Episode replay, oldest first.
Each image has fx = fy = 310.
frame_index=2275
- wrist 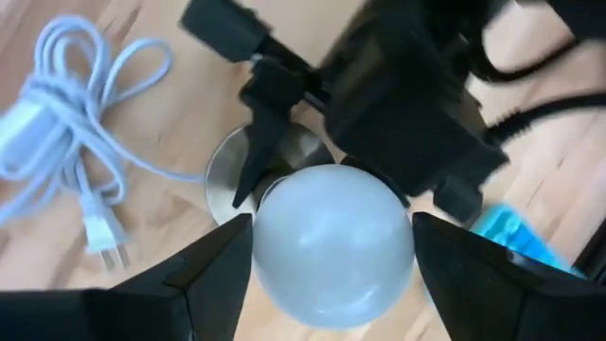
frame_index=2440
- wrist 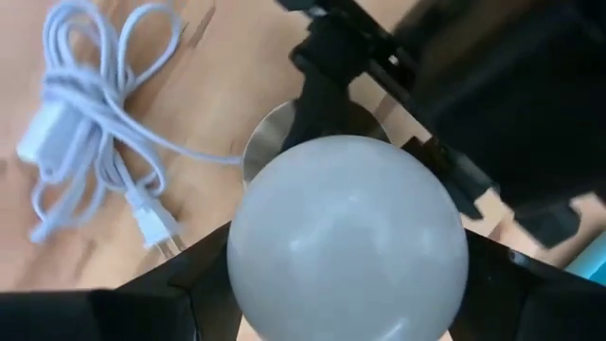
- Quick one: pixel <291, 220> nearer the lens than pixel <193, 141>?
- Yes
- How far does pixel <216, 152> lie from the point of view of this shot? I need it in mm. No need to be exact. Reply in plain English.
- 198 millimeters from the camera.
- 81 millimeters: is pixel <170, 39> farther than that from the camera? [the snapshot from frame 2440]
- Yes
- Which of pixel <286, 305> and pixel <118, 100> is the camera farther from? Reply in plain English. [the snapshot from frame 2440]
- Pixel <118, 100> is deeper.
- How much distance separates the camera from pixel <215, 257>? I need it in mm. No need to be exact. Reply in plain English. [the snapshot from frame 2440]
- Roughly 70 millimeters.
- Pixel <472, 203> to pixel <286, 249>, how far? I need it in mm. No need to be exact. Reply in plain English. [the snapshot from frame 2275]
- They're about 109 millimeters apart.
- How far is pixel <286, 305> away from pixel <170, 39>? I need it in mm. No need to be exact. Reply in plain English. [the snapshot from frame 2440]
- Somewhere around 176 millimeters.
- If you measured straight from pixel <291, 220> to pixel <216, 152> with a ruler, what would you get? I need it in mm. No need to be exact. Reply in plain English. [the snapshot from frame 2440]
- Around 143 millimeters.
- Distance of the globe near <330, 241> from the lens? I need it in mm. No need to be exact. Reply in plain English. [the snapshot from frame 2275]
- Estimated at 92 millimeters.
